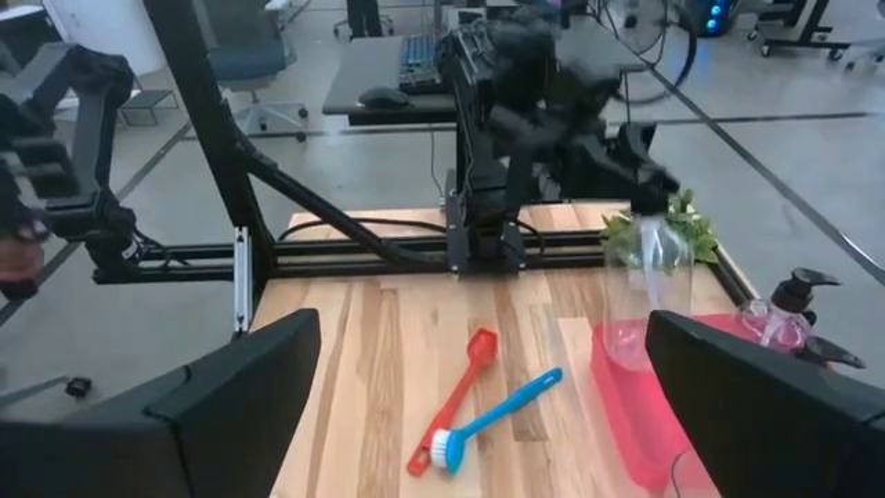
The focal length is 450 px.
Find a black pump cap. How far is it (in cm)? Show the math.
Location: (794, 296)
Endpoints: (791, 273), (811, 300)
Span in pixels = sqrt((811 - 791)^2 + (300 - 273)^2) = 34 px
Physical span ≈ 3.5 cm
Depth = focal length * physical span / span in pixels = 450 * 3.5 / 34 = 46.3 cm
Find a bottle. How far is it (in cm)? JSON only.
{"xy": [772, 323], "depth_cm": 48.6}
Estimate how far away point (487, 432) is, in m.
0.545
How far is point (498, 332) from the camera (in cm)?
66.3
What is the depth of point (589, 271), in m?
0.756
